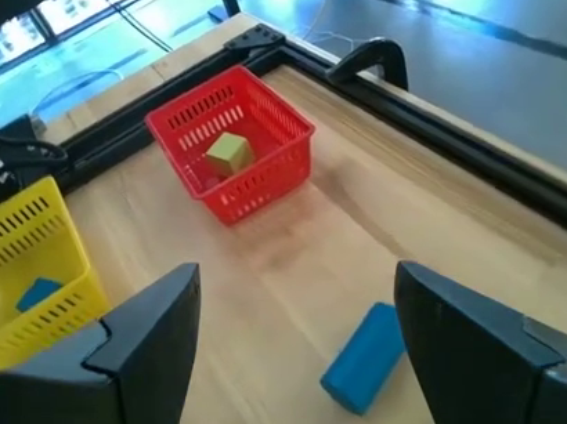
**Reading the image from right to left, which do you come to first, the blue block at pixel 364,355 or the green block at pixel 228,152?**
The blue block

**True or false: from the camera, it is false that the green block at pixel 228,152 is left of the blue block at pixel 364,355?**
False

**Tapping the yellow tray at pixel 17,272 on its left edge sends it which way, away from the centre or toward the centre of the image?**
Toward the centre

